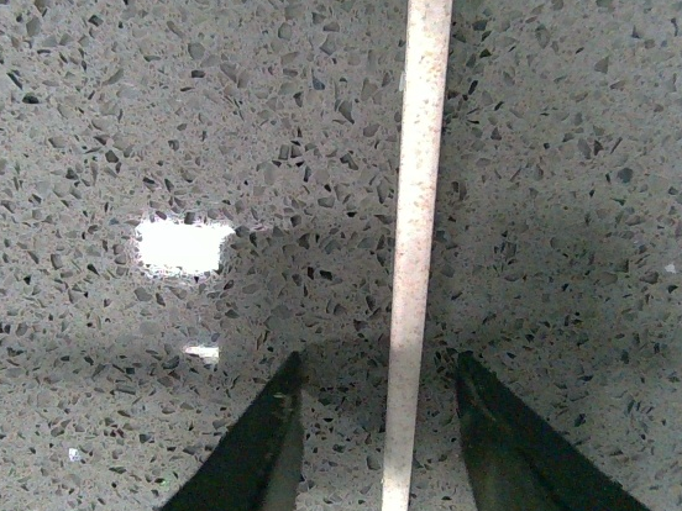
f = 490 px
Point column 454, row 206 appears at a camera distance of 0.092 m.
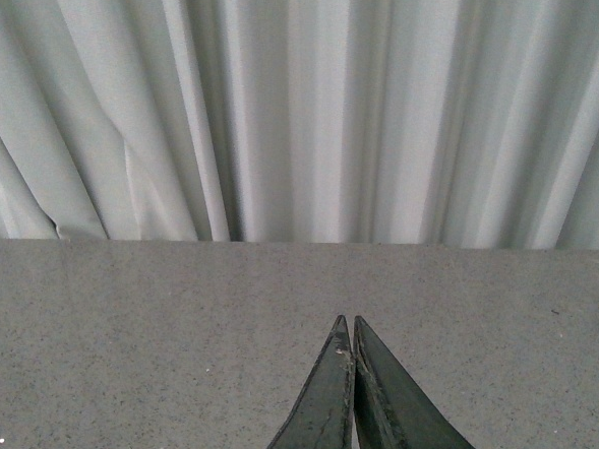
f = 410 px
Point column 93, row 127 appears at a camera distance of 0.608 m.
